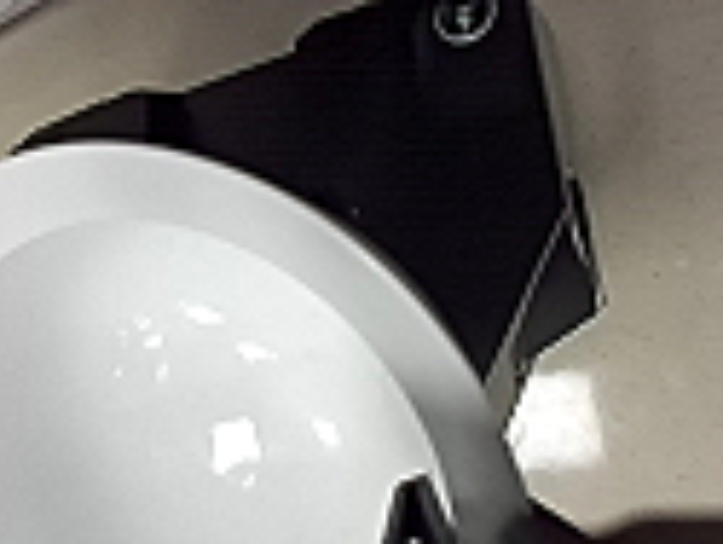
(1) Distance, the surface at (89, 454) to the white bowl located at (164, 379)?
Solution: approx. 33 mm
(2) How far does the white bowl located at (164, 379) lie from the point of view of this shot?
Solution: approx. 171 mm
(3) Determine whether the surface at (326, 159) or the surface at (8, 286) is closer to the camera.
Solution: the surface at (8, 286)
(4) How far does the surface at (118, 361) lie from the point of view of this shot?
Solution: approx. 169 mm
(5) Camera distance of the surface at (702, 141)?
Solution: approx. 621 mm
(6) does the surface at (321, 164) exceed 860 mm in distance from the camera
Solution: no
